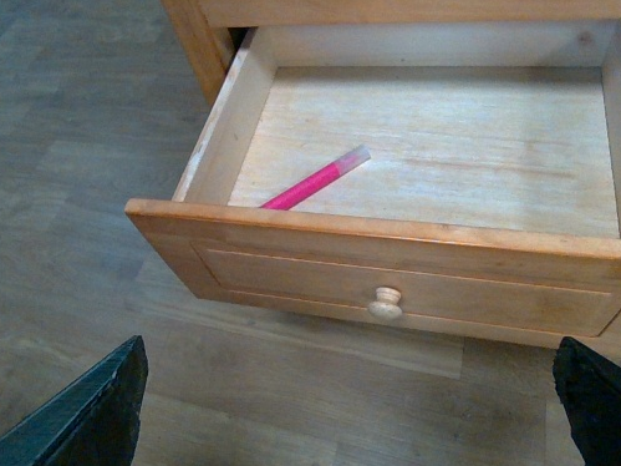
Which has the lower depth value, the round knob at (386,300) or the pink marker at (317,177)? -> the round knob
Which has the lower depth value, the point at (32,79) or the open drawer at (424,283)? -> the open drawer at (424,283)
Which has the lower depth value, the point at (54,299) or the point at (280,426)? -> the point at (280,426)
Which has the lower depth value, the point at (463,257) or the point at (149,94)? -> the point at (463,257)
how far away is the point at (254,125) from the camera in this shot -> 0.506 m
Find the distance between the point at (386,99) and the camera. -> 0.504 m
